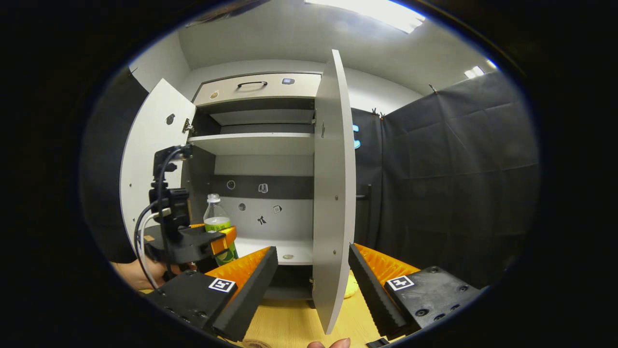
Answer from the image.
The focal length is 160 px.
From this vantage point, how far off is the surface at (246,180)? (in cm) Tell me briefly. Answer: The surface at (246,180) sits 73 cm from the camera.
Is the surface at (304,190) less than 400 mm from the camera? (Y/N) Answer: N
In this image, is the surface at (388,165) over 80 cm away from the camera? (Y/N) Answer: Y
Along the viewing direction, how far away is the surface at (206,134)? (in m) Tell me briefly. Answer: Relative to the camera, the surface at (206,134) sits at a depth of 0.57 m.
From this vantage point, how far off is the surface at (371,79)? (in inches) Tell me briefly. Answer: In this image, the depth of the surface at (371,79) is roughly 60 in.
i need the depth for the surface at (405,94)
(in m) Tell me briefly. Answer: The camera is separated from the surface at (405,94) by 1.61 m.
